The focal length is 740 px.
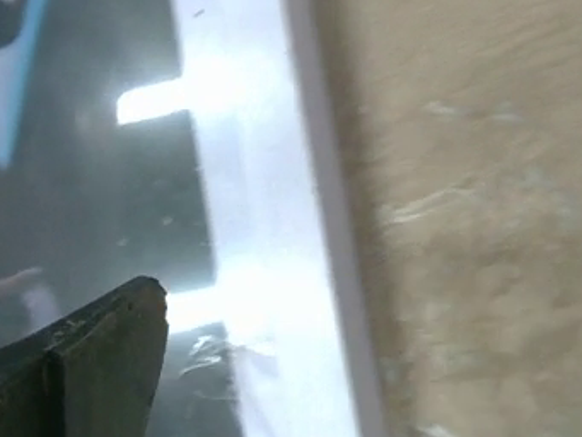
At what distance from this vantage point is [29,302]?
0.816ft

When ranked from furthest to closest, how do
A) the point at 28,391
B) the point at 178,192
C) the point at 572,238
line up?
the point at 178,192 → the point at 572,238 → the point at 28,391

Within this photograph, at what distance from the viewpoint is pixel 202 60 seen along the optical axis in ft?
0.724

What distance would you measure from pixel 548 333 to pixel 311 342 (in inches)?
2.47

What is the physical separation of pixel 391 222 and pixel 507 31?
60mm

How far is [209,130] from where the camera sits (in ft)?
0.718

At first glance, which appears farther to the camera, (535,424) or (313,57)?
(313,57)

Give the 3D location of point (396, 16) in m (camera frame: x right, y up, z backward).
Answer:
(0.030, 0.056, -0.205)

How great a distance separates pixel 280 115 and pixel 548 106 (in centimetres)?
7.2

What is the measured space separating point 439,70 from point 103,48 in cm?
10.6

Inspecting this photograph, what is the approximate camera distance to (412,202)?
202 millimetres

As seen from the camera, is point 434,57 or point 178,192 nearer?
point 434,57

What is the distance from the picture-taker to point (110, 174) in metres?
0.236

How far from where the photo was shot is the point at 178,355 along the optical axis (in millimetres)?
225

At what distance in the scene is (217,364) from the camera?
0.714ft

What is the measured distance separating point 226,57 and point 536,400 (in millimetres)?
128

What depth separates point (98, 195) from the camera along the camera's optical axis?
0.238 m

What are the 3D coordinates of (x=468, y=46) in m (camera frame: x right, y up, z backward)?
(0.048, 0.046, -0.196)

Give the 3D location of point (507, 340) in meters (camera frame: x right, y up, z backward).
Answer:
(0.057, -0.032, -0.189)

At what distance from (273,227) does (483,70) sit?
0.234ft

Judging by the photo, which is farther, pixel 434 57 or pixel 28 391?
pixel 434 57

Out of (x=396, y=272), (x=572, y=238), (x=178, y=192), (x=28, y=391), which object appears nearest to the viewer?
(x=28, y=391)

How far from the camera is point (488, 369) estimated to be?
19.1cm
